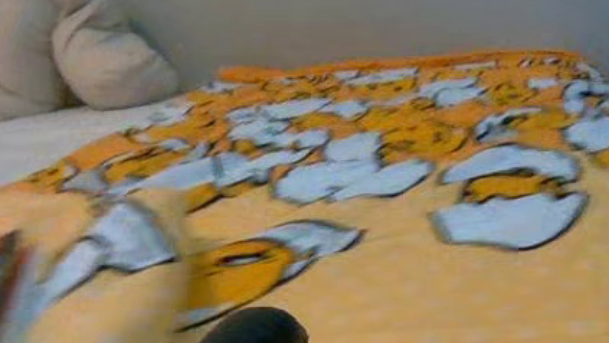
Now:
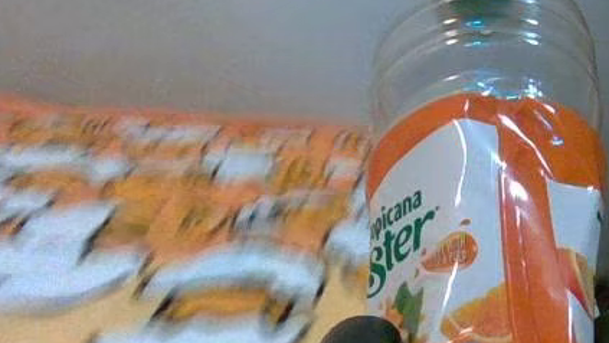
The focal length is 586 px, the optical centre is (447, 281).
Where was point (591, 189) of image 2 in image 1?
moved
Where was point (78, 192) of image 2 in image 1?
[342, 129]
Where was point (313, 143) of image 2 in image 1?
[505, 71]
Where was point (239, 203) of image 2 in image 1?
[473, 123]
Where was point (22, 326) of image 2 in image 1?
[377, 212]
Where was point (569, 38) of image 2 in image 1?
moved
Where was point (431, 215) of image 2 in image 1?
moved
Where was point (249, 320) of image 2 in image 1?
[539, 197]
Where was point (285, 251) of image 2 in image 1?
[536, 151]
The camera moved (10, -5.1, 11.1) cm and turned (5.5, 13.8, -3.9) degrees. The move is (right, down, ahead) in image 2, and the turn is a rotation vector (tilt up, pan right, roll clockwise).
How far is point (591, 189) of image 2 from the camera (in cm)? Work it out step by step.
Same point in image 1: it moved, so can't triangulate
Estimated depth ~ 11.1 cm
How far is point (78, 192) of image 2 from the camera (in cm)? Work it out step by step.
Same point in image 1: (342, 129)
Lens distortion: small
Corrected for the turn = (342, 129) rotated by (-5.5, -13.8, 3.9) degrees = (200, 167)
Disparity in x = 200 - 78 = 122 px
Pixels from centre = 200 - 447 = -247 px
Depth = (focal length * move right - pixels from centre * move ahead) / disparity = (586 * 10 - (-247) * 11.1) / 122 = (5860 - (-2741.7)) / 122 = 8601.7 / 122 = 70.5 cm
